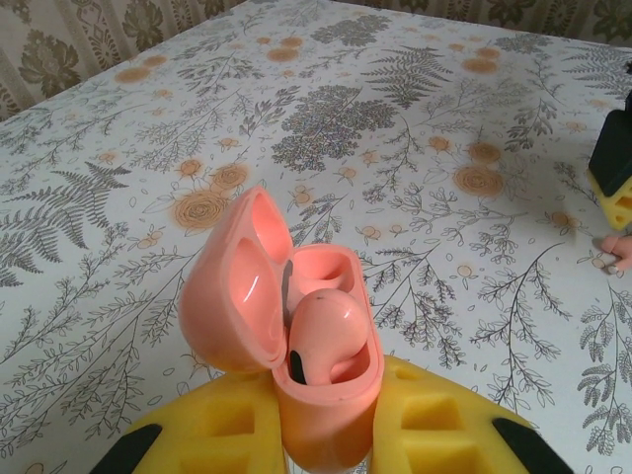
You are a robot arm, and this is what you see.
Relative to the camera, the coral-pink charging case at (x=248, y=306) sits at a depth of 7.0 cm.
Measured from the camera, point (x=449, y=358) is 21.0 cm away.
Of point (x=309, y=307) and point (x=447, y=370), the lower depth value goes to point (x=309, y=307).
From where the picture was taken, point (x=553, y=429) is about 18.4 cm away.
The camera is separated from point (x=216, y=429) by 6.9 cm.
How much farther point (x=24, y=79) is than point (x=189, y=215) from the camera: 11.7 cm.
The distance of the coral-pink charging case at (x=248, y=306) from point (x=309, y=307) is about 1.1 cm.
